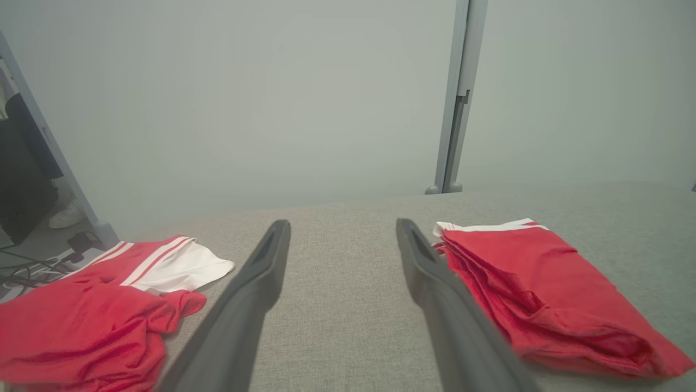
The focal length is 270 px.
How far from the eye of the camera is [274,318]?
0.867ft

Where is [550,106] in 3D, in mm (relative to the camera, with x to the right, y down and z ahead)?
(548, -280, 716)

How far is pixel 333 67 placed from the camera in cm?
61.2

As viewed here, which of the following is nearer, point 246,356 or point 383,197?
point 246,356

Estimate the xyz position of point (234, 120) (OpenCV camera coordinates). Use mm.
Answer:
(-276, -214, 638)

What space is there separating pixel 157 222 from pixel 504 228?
2.737 ft

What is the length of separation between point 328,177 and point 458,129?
380 millimetres

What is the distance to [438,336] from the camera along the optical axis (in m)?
0.069

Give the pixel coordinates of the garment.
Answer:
(544, 288)

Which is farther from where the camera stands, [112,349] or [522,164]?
[522,164]

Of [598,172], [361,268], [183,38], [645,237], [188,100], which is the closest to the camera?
[361,268]

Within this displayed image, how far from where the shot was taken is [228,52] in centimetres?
57.0

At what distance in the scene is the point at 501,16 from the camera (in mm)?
602

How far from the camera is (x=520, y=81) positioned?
0.678 meters

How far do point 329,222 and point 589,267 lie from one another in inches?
12.21

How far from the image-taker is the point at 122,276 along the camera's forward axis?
0.287m

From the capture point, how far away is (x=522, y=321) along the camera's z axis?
0.195 metres

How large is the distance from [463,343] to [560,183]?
1.010 m
